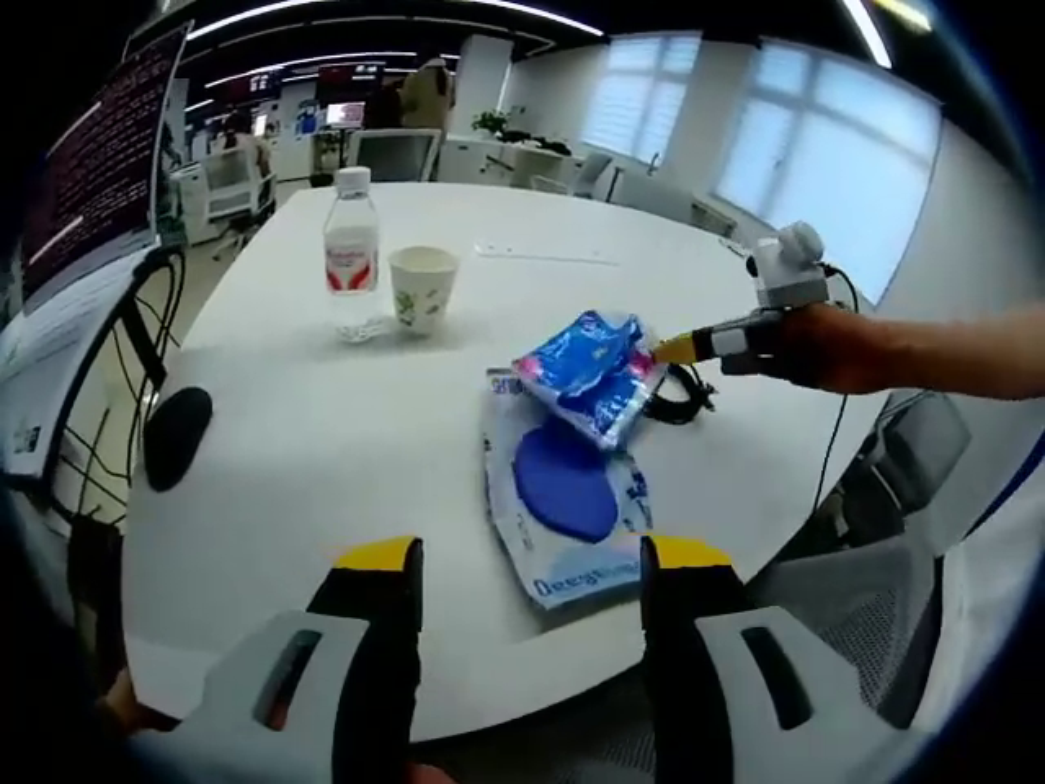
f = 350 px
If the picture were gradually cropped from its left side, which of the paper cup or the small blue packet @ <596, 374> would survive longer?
the small blue packet
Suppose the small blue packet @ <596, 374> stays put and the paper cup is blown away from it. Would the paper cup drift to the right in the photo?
no
